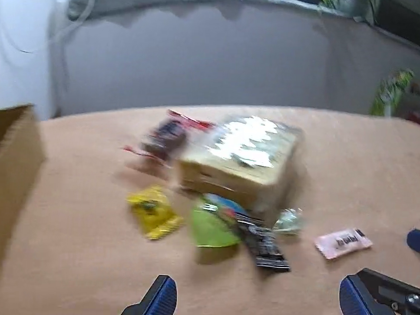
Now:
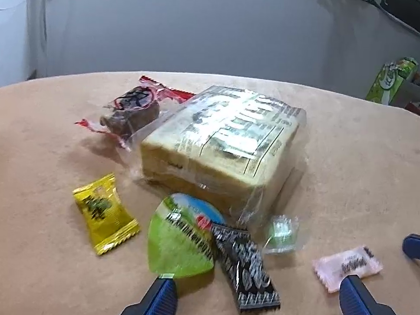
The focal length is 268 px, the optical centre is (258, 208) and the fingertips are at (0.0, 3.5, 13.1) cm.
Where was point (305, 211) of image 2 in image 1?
[307, 205]
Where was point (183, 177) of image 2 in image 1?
[212, 182]
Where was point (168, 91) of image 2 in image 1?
[192, 121]
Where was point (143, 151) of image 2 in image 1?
[181, 167]
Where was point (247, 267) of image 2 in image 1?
[262, 240]
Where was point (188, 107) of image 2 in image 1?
[210, 132]
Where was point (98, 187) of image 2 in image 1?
[146, 194]
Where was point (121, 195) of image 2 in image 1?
[165, 198]
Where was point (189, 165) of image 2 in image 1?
[217, 174]
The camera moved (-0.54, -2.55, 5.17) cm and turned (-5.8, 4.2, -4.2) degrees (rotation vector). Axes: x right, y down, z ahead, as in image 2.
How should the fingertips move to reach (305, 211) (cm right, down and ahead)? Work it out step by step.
Match in image 1: (307, 205)
Lens distortion: small
Corrected for the turn = (307, 205) rotated by (5.8, -4.2, 4.2) degrees = (288, 181)
Shift in y = 181 - 211 = -30 px
Pixels from centre = 181 - 208 = -27 px
Depth = (focal length * move down - pixels from centre * move ahead) / shift = (268 * (-2.55) - (-27) * 5.17) / (-30) = (-683.4 - (-139.59)) / (-30) = -543.81 / (-30) = 18.1 cm
Right of the camera = (x - centre x) * depth / focal length = (305 - 258) * 18.1 / 268 = 3.2 cm
Down from the camera = (y - centre y) * depth / focal length = (211 - 208) * 18.1 / 268 = 0.2 cm
Offset = (right, down, depth) - fingertips = (3.2, 0.2, 18.1) - (0.0, 3.5, 13.1) = (3.2, -3.3, 5.0) cm
If I closed now, would that point be between the fingertips? no
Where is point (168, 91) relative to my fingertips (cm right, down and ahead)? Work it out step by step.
Match in image 1: (192, 121)
Lens distortion: too large to triangulate
Estimated depth ~ 19.4 cm
Right of the camera ~ -7.2 cm
Down from the camera ~ -9.5 cm
Offset = (right, down, depth) - fingertips = (-7.2, -9.5, 19.4) - (0.0, 3.5, 13.1) = (-7.2, -13.0, 6.3) cm
If I closed now, would that point be between the fingertips? no
